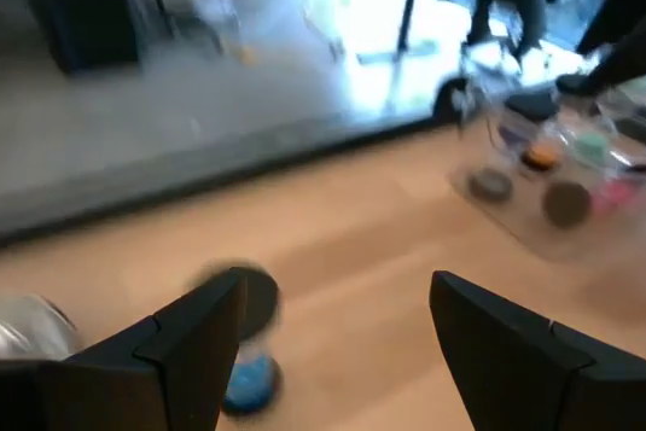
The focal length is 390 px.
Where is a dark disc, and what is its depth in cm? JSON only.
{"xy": [566, 205], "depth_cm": 37.1}
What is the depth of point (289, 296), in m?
0.318
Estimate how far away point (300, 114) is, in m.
2.193
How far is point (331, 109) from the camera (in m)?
2.262
